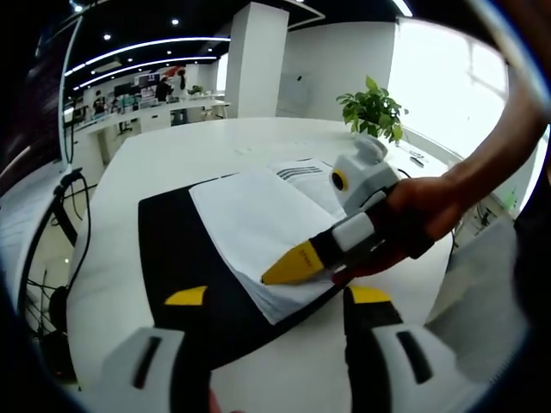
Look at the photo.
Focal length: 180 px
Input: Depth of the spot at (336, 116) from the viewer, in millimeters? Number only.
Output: 2590
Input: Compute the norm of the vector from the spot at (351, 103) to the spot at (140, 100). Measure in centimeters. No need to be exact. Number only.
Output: 510
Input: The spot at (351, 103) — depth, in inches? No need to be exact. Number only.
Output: 32
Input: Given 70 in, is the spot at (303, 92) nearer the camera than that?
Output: no
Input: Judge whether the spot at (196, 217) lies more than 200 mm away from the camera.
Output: yes
